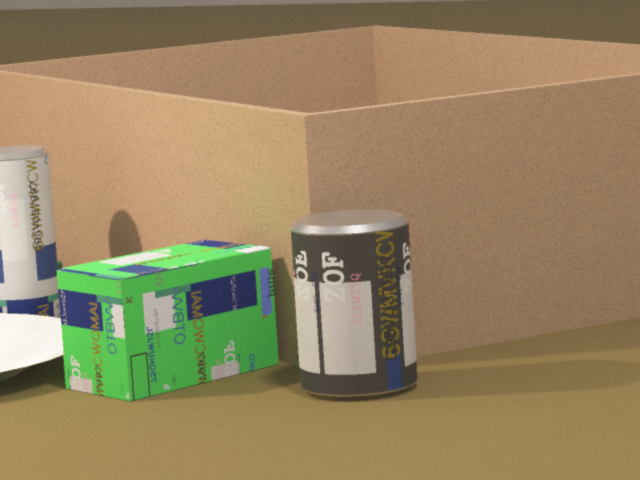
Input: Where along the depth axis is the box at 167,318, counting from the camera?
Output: 5.3 ft.
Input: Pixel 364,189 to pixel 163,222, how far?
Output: Approximately 0.8 ft.
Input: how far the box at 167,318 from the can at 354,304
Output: Somewhere around 0.4 ft.
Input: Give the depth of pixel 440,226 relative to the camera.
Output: Roughly 5.5 ft from the viewpoint.
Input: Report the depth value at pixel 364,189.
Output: Depth: 5.4 ft.
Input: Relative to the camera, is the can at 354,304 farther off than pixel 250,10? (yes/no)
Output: No.
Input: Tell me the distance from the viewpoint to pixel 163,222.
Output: Maybe 6.0 ft.
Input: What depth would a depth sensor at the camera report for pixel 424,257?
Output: Its depth is about 5.5 ft.
